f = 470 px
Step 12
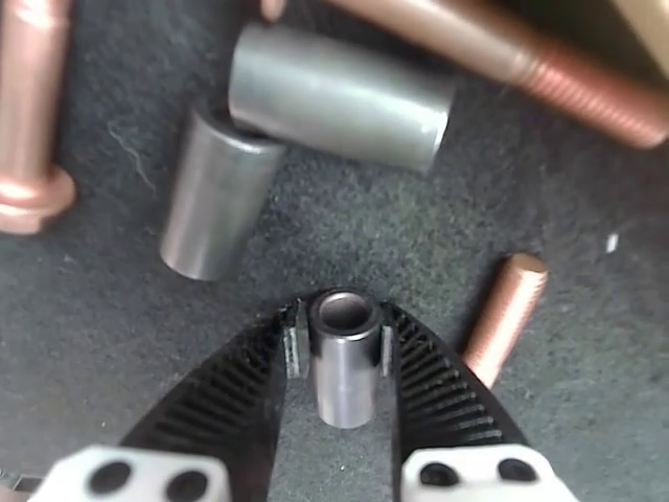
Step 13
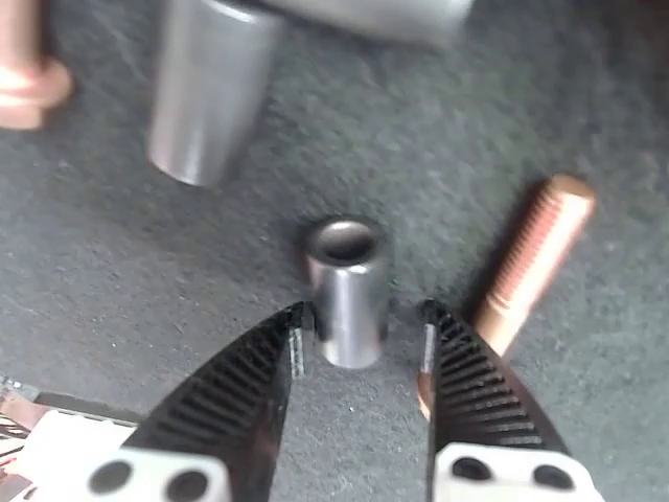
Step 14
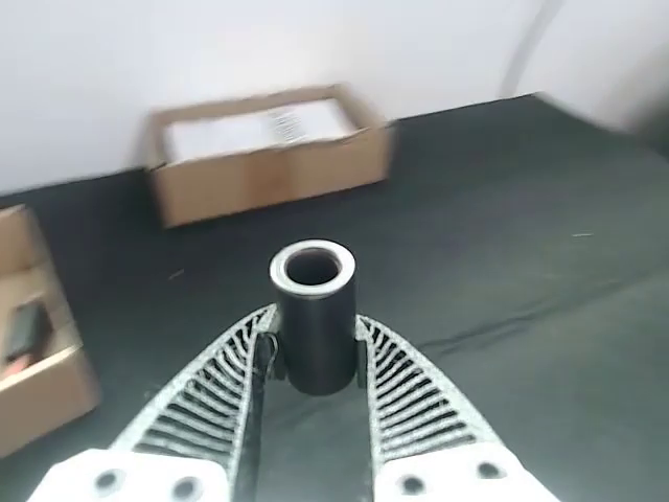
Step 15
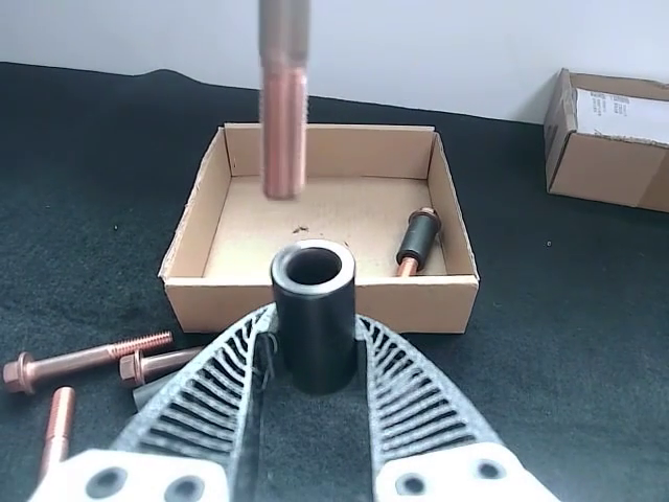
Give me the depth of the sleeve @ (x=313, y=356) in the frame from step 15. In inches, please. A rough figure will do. 5
